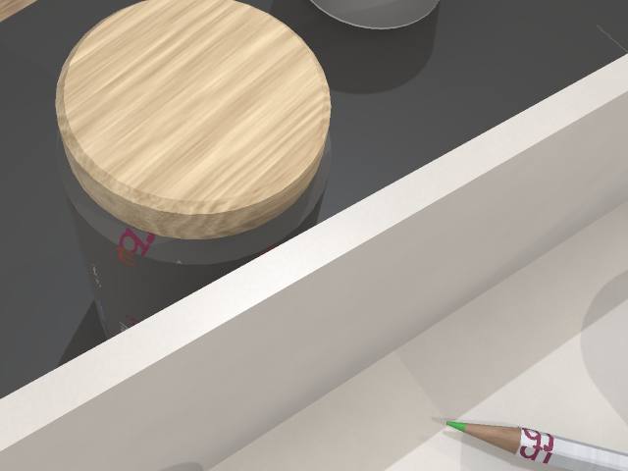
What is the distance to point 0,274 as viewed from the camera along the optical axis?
10.99 inches

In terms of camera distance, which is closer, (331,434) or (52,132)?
(331,434)

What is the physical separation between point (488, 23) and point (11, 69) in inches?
7.86

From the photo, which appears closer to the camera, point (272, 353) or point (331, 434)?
point (272, 353)

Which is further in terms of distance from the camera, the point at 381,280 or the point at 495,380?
the point at 495,380

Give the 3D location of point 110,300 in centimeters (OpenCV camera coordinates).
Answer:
(-5.4, 1.7, 22.0)

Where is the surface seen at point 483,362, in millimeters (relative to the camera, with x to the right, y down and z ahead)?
(58, 43, 282)

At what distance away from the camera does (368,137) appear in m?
0.32

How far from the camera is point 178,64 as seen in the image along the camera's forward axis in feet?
0.60

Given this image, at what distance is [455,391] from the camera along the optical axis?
0.28 metres

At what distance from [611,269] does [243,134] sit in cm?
18.3

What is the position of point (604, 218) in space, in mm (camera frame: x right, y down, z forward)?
(111, -7, 316)

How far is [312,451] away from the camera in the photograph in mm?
261

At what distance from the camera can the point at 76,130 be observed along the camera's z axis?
17.2 centimetres

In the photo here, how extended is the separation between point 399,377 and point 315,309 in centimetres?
10.3

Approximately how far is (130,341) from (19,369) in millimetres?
134

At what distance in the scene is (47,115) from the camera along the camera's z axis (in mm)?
311

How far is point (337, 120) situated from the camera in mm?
326

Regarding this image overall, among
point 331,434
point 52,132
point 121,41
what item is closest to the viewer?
point 121,41

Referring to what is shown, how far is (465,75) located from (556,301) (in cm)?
10.6

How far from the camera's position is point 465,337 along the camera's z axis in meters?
0.28

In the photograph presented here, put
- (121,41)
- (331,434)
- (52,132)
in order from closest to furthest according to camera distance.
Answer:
(121,41) → (331,434) → (52,132)

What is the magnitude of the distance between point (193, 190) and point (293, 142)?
0.02m
